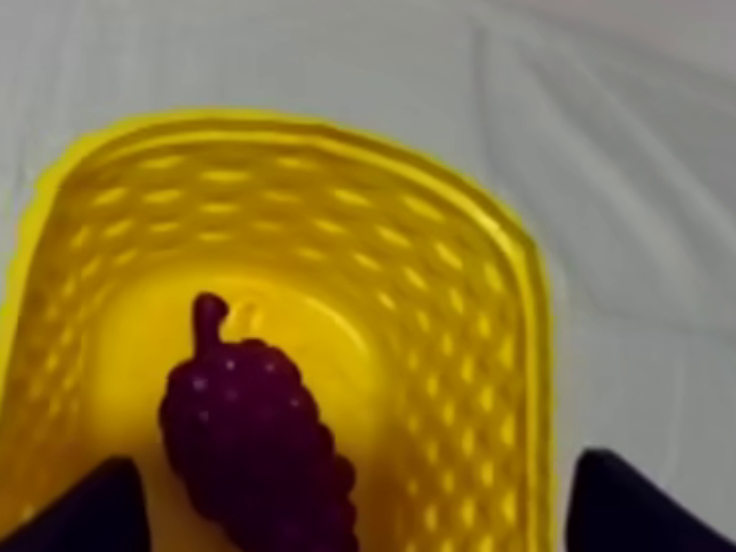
<question>Range to the grapes near <262, 465>, in centimeters?</question>
<answer>Roughly 30.9 centimeters.</answer>
<question>Tell me the distance from the viewpoint to the basket near <494, 292>. Answer in centimeters.</question>
<answer>Roughly 31.2 centimeters.</answer>
<question>how far between the basket near <494, 292> and the spot at <70, 76>
Answer in centimeters.</question>
<answer>Roughly 25.5 centimeters.</answer>
<question>Calculate the distance from the spot at <550, 159> to the grapes near <262, 465>. Answer in centimeters.</question>
<answer>Roughly 26.7 centimeters.</answer>
<question>Looking from the camera, how much further away is the spot at <393, 28> than the spot at <96, 342>, in centimeters?</question>
<answer>Roughly 15.1 centimeters.</answer>
<question>I'd like the distance from the camera to the spot at <290, 495>. Answer in centimeters.</question>
<answer>Roughly 30.9 centimeters.</answer>
<question>Tell me: the spot at <70, 76> or the spot at <651, 4>, which is nearer the camera?</question>
<answer>The spot at <70, 76>.</answer>
<question>Compute the norm of the vector from the spot at <518, 507> to the spot at <290, 495>. Answer in centimeters.</question>
<answer>Roughly 9.6 centimeters.</answer>
